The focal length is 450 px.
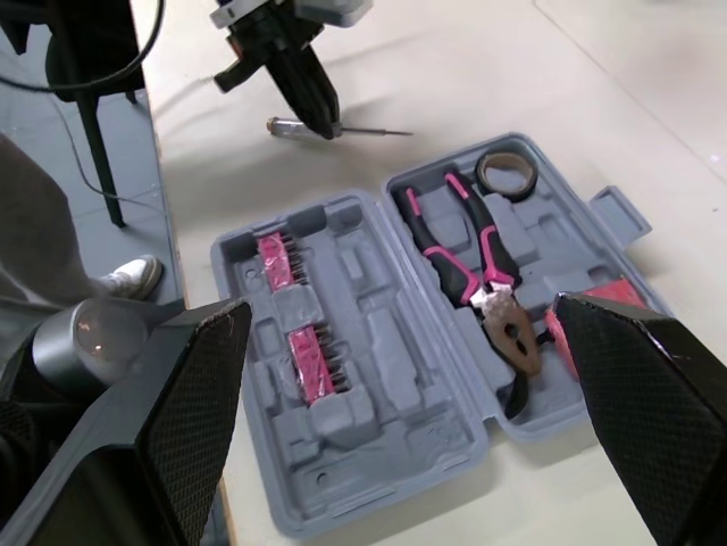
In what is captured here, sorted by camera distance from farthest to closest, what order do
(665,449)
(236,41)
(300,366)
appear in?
(236,41), (300,366), (665,449)

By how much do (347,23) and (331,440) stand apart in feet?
0.808

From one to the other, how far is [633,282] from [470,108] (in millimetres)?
190

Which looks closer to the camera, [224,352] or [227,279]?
[224,352]

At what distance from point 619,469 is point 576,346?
25 mm

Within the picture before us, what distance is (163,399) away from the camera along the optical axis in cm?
6.1

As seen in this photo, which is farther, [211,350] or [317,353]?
[317,353]

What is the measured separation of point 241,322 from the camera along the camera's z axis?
0.312ft

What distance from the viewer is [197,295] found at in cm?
30.4

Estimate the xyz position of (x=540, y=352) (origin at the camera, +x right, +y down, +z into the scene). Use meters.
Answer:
(0.102, 0.046, 0.262)

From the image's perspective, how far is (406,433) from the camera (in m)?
0.230

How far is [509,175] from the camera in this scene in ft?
1.071

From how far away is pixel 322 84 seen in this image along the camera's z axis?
0.324m

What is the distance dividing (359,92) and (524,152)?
147 millimetres

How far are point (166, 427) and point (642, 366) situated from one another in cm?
7.3

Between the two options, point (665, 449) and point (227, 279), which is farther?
point (227, 279)

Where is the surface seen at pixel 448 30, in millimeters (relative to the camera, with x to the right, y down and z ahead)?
(78, -233, 427)

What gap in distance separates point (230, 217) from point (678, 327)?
307mm

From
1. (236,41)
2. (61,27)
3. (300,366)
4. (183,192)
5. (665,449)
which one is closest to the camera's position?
(665,449)

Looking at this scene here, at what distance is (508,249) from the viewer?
29.2cm

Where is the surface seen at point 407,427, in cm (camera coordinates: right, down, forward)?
(2.1, 8.0, 23.2)

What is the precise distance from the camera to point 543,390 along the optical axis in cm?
24.9

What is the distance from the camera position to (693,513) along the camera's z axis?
0.205ft
